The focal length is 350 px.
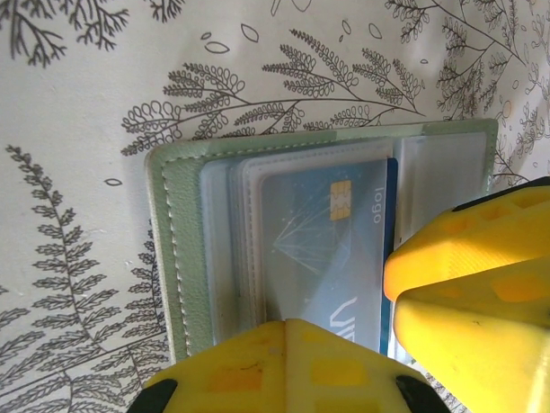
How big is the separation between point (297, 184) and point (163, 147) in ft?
0.122

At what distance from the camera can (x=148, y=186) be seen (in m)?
0.079

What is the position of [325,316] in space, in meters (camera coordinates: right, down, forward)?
(0.016, 0.035, 0.111)

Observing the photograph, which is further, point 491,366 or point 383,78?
point 383,78

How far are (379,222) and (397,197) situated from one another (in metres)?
0.014

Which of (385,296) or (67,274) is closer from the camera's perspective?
(67,274)

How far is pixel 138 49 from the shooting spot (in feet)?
0.243

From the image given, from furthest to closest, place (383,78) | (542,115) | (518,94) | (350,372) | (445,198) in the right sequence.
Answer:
(542,115) → (518,94) → (445,198) → (383,78) → (350,372)

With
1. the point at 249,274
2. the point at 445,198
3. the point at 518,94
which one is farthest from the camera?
the point at 518,94

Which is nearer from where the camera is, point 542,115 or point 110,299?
point 110,299

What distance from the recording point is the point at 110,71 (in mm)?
72

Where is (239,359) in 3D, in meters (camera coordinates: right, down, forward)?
(-0.007, 0.031, 0.071)

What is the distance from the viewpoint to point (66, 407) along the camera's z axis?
3.07 inches

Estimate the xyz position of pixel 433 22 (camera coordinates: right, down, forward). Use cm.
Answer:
(5.9, -6.9, 13.0)

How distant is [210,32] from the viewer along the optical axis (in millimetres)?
82

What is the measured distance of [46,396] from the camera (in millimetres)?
75

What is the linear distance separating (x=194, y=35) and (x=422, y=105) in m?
0.093

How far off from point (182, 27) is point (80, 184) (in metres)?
0.041

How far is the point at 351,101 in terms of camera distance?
112 millimetres

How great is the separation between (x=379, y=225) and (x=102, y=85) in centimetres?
9.2

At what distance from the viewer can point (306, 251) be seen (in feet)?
0.335

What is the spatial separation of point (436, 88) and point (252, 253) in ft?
0.336

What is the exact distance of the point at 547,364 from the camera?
65 mm
